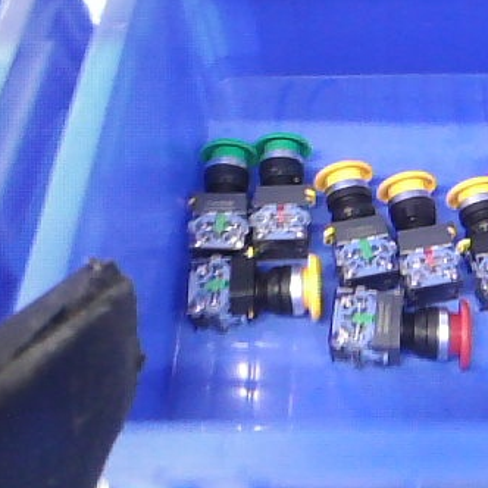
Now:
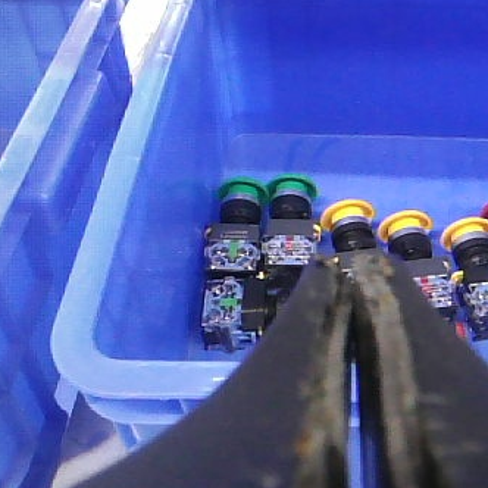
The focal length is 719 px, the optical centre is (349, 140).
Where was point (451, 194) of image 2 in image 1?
[459, 142]
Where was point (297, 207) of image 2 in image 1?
[288, 171]
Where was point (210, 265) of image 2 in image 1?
[195, 242]
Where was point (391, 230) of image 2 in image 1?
[392, 191]
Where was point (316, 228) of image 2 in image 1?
[309, 193]
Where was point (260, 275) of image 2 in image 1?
[249, 251]
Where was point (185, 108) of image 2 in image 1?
[151, 78]
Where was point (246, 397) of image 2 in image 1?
on the gripper
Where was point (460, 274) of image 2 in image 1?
[467, 242]
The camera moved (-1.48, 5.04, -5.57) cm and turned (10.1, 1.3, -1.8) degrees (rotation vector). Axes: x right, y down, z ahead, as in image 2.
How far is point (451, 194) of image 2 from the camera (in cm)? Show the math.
Same point in image 1: (459, 142)
Lens distortion: small
Corrected for the turn = (459, 142) rotated by (-10.1, -1.3, 1.8) degrees = (442, 273)
Parallax in y = 273 − 194 = 79 px
Pixels from centre = 273 − 140 = 133 px
Depth = (focal length × move down − pixels from centre × move ahead) ÷ parallax = (719 × 5.04 − 133 × (-5.57)) ÷ 79 = (3623.76 − (-740.81)) ÷ 79 = 4364.57 ÷ 79 = 55.2 cm
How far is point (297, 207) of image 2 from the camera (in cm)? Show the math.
Same point in image 1: (288, 171)
Lens distortion: small
Corrected for the turn = (288, 171) rotated by (-10.1, -1.3, 1.8) degrees = (267, 298)
Parallax in y = 298 − 207 = 91 px
Pixels from centre = 298 − 140 = 158 px
Depth = (focal length × move down − pixels from centre × move ahead) ÷ parallax = (719 × 5.04 − 158 × (-5.57)) ÷ 91 = (3623.76 − (-880.06)) ÷ 91 = 4503.82 ÷ 91 = 49.5 cm
